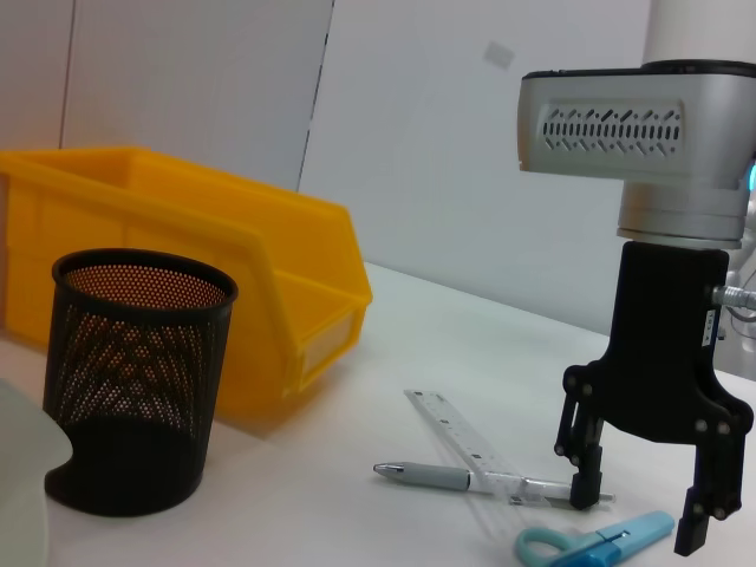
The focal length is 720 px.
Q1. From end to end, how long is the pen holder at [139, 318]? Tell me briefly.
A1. Around 5.1 in long.

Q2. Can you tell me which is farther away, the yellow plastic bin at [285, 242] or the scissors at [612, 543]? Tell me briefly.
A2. The yellow plastic bin, it's more distant.

